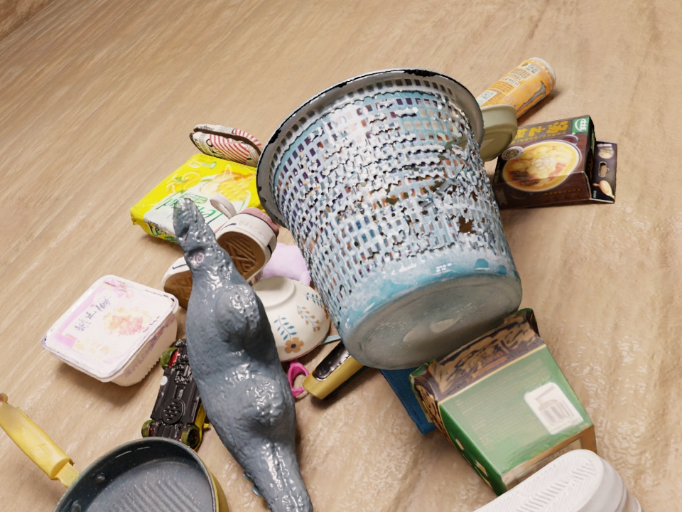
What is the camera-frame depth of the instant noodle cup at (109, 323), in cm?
85.2
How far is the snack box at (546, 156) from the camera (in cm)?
77.9
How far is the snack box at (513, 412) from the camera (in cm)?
52.6
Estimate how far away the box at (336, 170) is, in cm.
92.3
